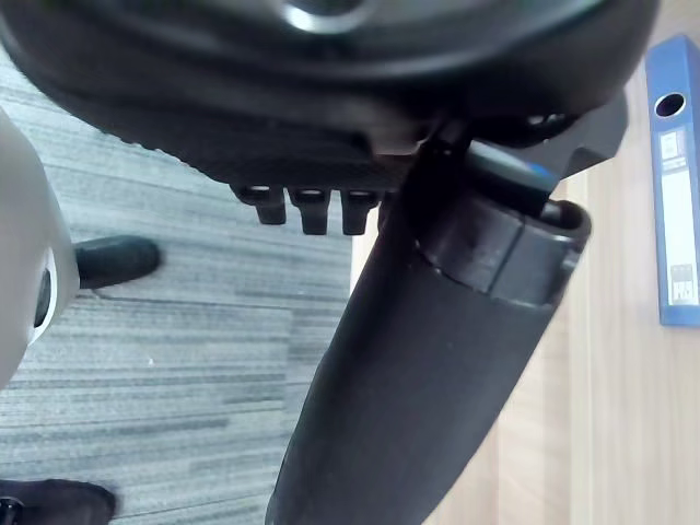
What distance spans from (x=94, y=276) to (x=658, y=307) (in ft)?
2.30

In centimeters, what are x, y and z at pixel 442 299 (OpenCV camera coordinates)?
(1.2, 0.3, 4.9)

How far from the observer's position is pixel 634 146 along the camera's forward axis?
1.063ft

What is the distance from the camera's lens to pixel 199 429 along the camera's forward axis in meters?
0.55

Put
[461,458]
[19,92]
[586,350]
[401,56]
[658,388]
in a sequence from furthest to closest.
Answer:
[19,92] → [658,388] → [586,350] → [461,458] → [401,56]

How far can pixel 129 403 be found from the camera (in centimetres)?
50.9

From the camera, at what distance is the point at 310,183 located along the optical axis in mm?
83

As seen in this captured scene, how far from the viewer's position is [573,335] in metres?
0.28

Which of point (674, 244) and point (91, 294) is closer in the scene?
point (674, 244)

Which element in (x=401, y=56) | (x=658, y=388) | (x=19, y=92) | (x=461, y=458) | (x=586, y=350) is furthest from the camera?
(x=19, y=92)

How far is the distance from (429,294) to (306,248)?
61.8 cm

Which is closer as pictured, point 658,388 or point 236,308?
point 658,388

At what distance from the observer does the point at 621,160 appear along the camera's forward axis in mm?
311

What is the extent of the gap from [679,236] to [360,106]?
41.8cm

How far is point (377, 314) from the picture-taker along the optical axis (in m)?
0.05

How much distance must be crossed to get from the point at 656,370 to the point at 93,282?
702mm

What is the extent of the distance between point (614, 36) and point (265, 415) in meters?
0.66

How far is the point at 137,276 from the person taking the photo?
0.52 metres

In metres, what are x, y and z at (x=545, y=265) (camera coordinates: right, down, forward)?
(0.026, -0.002, 0.046)

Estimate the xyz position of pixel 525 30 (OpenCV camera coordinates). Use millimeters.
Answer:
(18, -27, 36)

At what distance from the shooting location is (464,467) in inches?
2.46

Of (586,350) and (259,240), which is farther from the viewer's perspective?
(259,240)

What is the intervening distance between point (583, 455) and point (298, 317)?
48.5 centimetres
